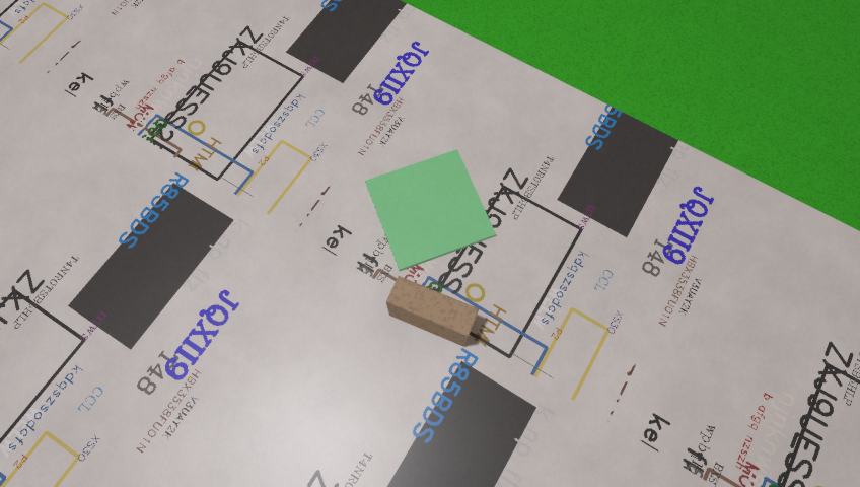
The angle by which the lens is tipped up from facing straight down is 20°.
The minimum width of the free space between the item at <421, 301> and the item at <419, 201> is 0.8 inches.
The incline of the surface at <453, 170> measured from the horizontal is 0°.
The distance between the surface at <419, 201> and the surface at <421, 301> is 4.9 inches.
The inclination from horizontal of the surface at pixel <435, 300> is 0°.
